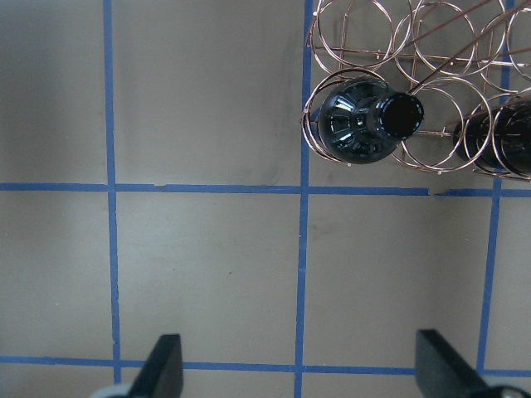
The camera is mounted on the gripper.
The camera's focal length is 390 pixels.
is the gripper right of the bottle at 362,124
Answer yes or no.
no

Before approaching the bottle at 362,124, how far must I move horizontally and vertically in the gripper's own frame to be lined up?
right by 57 millimetres and up by 98 millimetres

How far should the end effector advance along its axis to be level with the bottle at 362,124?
132 millimetres

